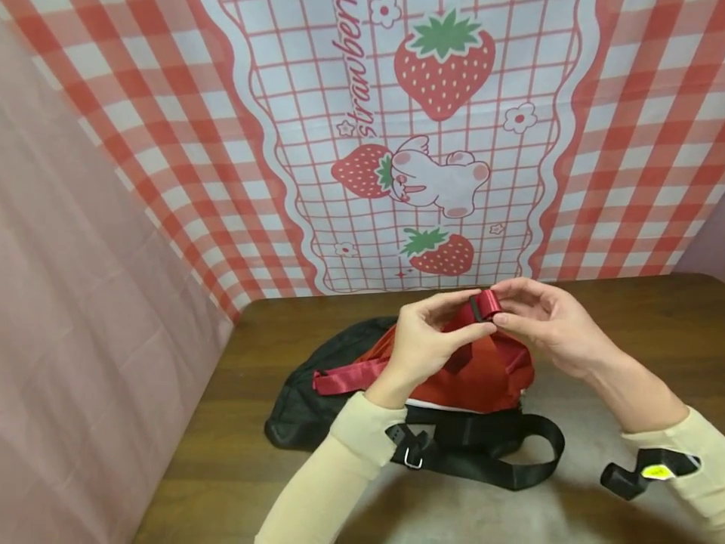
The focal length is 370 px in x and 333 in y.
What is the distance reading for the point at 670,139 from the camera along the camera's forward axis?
53.1 centimetres

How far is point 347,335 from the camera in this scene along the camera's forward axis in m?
0.732

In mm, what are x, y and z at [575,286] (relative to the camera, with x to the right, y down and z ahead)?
(444, 34, 745)

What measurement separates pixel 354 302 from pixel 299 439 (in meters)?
0.357

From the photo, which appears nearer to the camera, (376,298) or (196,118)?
(196,118)

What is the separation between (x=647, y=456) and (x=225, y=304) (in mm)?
757

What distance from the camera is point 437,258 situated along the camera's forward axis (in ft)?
2.421

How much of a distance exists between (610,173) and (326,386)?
2.005ft

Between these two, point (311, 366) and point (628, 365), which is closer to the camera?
point (628, 365)

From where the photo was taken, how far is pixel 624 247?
684mm

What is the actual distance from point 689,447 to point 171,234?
76.3 cm

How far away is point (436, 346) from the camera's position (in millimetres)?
399

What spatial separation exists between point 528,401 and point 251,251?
1.983 ft

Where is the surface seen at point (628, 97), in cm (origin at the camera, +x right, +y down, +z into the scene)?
(36.7, -26.7, 49.2)

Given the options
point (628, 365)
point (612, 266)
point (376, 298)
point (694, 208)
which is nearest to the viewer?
point (628, 365)

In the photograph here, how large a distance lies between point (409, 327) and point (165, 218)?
0.484 metres

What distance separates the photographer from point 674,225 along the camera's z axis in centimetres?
63.6

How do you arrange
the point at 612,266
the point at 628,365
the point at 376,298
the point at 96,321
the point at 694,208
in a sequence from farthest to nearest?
1. the point at 376,298
2. the point at 612,266
3. the point at 694,208
4. the point at 96,321
5. the point at 628,365

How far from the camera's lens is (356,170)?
600 mm

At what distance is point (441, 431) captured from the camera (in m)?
0.537

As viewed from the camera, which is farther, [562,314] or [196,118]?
[196,118]

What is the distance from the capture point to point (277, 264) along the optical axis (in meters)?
0.797

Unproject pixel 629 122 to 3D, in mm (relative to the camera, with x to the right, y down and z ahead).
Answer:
(388, -241, 518)
